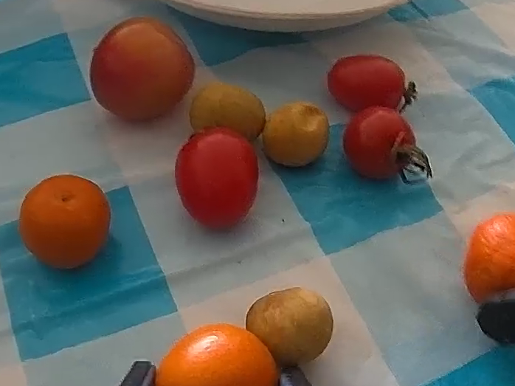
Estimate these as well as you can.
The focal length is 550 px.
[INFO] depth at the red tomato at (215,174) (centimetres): 18.6
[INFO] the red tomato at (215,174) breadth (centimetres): 2.9
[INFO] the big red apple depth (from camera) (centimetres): 20.3
